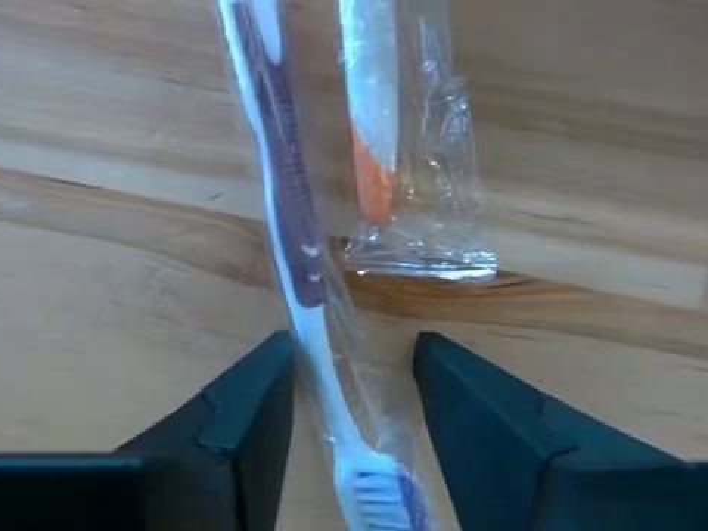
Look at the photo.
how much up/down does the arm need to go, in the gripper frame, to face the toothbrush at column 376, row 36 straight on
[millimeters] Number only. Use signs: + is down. -66
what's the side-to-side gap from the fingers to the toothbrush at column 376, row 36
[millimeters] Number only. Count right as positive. +2
